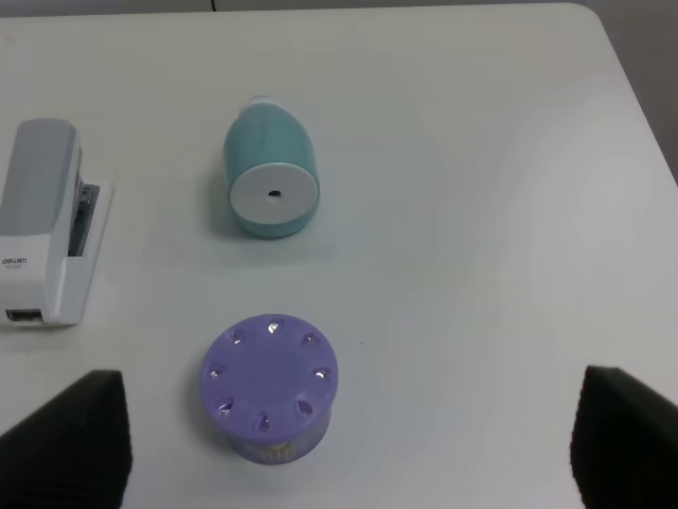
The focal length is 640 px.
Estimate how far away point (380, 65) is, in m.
0.605
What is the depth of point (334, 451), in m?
0.386
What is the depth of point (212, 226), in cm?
48.7
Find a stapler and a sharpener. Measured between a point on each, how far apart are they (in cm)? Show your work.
Stapler: pixel (42, 222), depth ≈ 40.9 cm
Sharpener: pixel (272, 178), depth ≈ 41.5 cm
Offset in the image plane ≈ 14.6 cm
Depth offset = 41.5 - 40.9 = 0.6 cm
Straight-line distance = sqrt(offset in the image plane^2 + depth offset^2) = sqrt(14.6^2 + 0.6^2) = 14.6 cm
